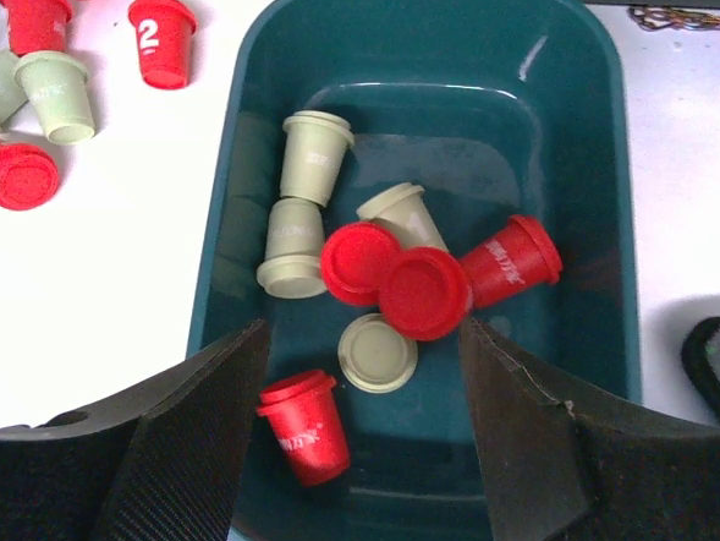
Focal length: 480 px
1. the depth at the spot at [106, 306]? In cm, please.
The depth is 25.2 centimetres.
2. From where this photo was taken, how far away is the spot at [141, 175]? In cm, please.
Somewhere near 27.0 centimetres.
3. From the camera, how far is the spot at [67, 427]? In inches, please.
The spot at [67, 427] sits about 2.8 inches away.
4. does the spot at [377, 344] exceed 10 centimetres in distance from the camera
Yep.
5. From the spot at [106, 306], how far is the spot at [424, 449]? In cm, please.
~17.8 centimetres
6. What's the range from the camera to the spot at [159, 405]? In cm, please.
Approximately 8.3 centimetres.
